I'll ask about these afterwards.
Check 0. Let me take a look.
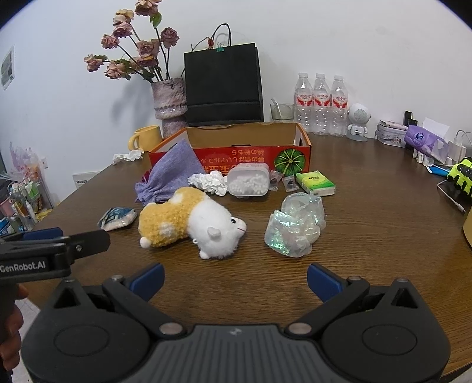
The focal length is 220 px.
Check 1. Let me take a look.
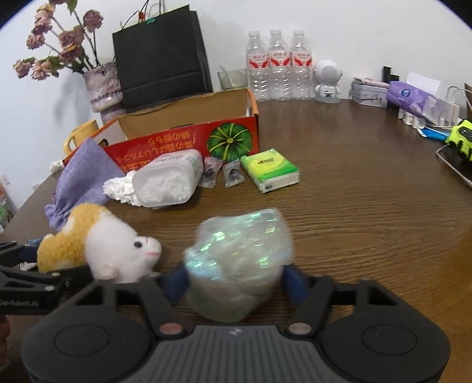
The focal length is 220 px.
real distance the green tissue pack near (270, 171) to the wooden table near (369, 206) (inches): 4.7
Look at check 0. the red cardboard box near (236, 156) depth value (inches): 15.9
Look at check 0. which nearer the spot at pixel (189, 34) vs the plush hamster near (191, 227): plush hamster near (191, 227)
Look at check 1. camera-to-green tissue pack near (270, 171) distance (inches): 9.5
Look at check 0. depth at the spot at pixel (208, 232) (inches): 9.4
